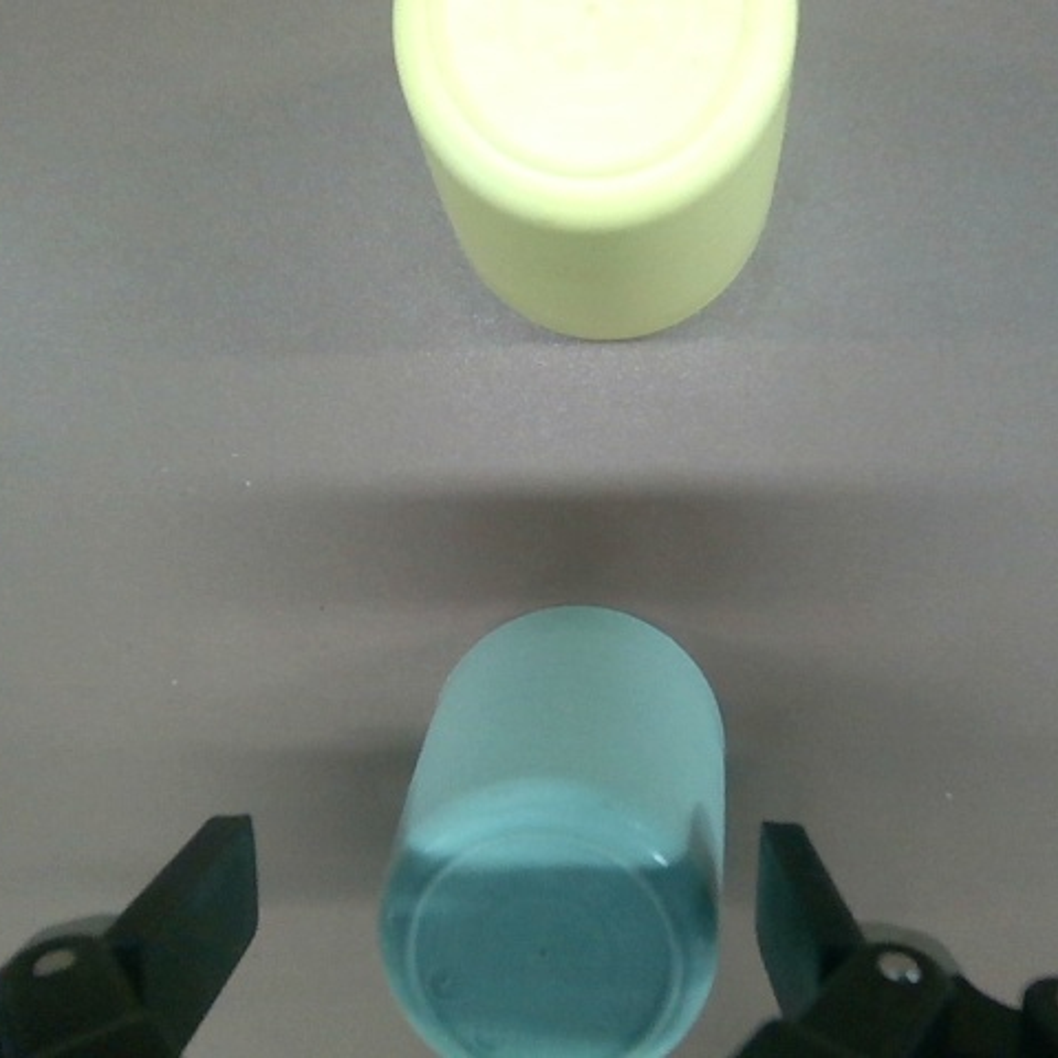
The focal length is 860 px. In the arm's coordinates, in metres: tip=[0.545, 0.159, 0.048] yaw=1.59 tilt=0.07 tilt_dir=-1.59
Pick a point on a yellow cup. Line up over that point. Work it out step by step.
Yellow cup: at (602, 133)
Going straight down, the gripper lands at: (515, 842)
Gap right in the picture ~ 0.019 m
Gap up in the picture ~ 0.120 m
Picture right, in the arm's axes = (cos(yaw), sin(yaw)) = (cos(1.59), sin(1.59)) = (-0.019, 1.000)
Picture up, in the arm's axes = (-sin(yaw), cos(yaw)) = (-1.000, -0.019)
Move = gap right * picture right + gap up * picture up = 0.019 * (-0.019, 1.000) + 0.120 * (-1.000, -0.019) = (-0.120, 0.017) m
New position = tip + move = (0.545, 0.159) + (-0.120, 0.017) = (0.425, 0.176) m
Distance to move = sqrt((-0.120)**2 + 0.017**2) = 0.121 m
Lined up before the move (within 0.02 m)? 0.121 >= 0.02, so no
